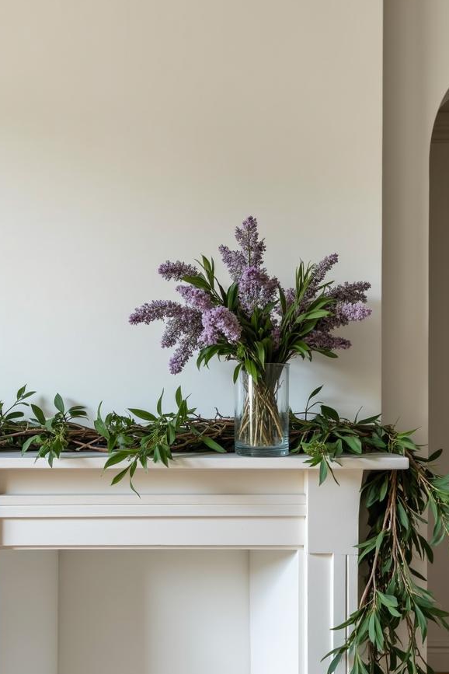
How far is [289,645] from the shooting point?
187cm

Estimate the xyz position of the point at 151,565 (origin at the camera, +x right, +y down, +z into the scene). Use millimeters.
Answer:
(-214, 674, 2181)

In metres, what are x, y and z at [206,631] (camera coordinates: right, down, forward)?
(-0.05, 0.87, 2.17)

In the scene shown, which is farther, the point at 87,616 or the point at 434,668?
the point at 434,668

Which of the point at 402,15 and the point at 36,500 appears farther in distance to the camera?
the point at 402,15

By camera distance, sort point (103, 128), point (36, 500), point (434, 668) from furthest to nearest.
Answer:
point (434, 668) → point (103, 128) → point (36, 500)

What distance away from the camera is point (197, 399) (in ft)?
6.72

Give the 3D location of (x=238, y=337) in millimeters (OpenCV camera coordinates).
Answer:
(32, 3, 1739)

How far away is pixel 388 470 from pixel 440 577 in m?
1.54

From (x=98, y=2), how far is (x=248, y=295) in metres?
0.96

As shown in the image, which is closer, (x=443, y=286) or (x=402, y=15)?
(x=402, y=15)

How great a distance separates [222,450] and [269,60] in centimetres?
108

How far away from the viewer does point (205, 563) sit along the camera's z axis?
218 cm

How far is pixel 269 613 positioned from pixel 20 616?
668mm

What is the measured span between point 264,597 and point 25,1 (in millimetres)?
1756

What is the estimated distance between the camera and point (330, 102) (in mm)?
2129

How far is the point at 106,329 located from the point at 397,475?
2.80ft

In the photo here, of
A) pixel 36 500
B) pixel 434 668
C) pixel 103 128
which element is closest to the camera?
pixel 36 500

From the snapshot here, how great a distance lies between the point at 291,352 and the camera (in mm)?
1849

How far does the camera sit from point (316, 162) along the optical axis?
6.95 ft

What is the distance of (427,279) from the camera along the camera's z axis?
7.13 ft

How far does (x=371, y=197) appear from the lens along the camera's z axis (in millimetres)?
2114

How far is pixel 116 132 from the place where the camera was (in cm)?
210
